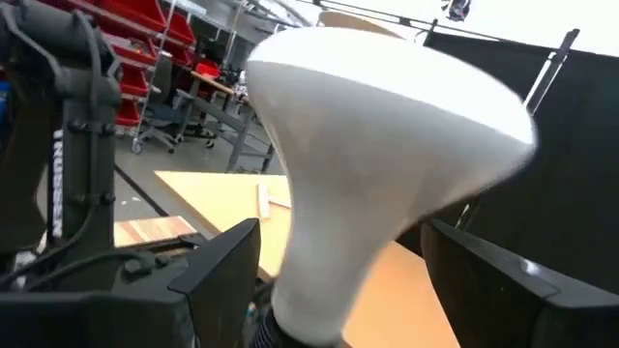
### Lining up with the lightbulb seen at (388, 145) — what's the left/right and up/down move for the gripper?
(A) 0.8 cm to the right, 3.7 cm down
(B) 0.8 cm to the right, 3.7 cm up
B

